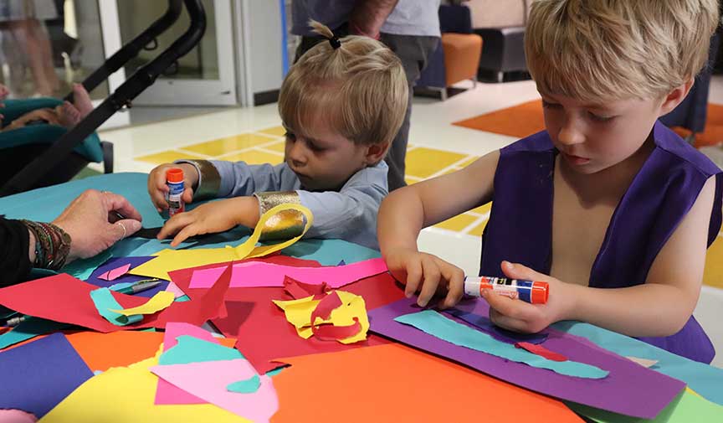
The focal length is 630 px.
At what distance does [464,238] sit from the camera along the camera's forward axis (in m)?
2.21

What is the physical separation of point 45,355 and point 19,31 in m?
3.75

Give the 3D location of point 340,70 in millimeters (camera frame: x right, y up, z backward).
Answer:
(-37, 242, -1079)

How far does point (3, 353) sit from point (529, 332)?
50cm

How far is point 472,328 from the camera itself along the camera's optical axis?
2.15 ft

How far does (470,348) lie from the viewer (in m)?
0.61

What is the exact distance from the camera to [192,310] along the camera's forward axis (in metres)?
0.67

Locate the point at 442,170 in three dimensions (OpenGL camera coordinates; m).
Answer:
(0.38, 0.20, -2.98)

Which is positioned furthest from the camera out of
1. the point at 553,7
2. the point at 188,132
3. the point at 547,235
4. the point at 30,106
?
the point at 188,132

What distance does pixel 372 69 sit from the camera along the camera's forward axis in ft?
3.59

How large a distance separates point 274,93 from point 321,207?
12.8ft

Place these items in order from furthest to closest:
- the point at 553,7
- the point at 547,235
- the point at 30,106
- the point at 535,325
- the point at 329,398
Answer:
the point at 30,106 → the point at 547,235 → the point at 553,7 → the point at 535,325 → the point at 329,398

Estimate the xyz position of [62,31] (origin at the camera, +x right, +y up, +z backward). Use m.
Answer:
(-1.85, 1.11, -3.87)

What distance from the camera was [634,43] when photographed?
698 mm

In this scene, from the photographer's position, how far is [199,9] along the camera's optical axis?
61.5 inches

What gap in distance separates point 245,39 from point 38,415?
164 inches

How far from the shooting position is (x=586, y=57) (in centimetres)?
71

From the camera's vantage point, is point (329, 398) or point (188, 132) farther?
point (188, 132)

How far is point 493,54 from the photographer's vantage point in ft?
18.8

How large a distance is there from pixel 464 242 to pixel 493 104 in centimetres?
293

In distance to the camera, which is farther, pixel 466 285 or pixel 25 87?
pixel 25 87

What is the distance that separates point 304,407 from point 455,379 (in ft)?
0.47

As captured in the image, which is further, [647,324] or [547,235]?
[547,235]
